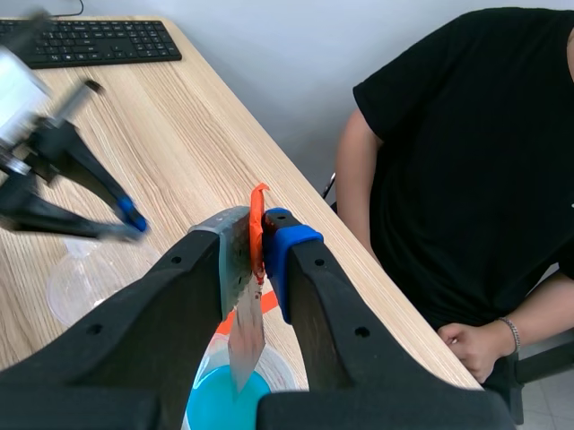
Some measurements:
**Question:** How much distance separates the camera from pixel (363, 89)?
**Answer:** Relative to the camera, pixel (363, 89) sits at a depth of 67.4 cm.

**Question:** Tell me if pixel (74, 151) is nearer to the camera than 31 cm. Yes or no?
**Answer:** Yes.

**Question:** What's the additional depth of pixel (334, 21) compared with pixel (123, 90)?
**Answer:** Along the optical axis, pixel (334, 21) lies beyond pixel (123, 90) by 14.6 cm.

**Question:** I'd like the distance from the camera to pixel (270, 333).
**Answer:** Pixel (270, 333) is at a depth of 40.5 cm.

